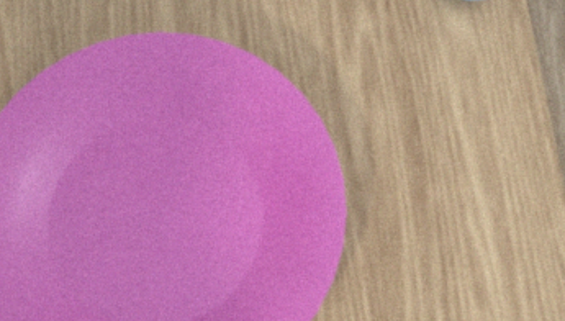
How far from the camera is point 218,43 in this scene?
66.9 cm

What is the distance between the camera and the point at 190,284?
641 millimetres

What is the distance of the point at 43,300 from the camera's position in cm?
63.7

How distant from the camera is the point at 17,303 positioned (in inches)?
24.83

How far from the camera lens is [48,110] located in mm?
670

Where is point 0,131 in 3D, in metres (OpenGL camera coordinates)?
(-0.175, 0.018, -0.660)

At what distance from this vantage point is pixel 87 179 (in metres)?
0.667

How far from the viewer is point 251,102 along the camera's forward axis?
666 millimetres

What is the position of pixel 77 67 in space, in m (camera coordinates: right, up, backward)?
(-0.129, 0.058, -0.673)

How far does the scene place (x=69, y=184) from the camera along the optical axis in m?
0.666

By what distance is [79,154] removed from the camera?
67.2 centimetres

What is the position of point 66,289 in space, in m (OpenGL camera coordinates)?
(-0.130, -0.078, -0.644)

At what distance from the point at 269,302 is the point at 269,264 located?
0.079ft
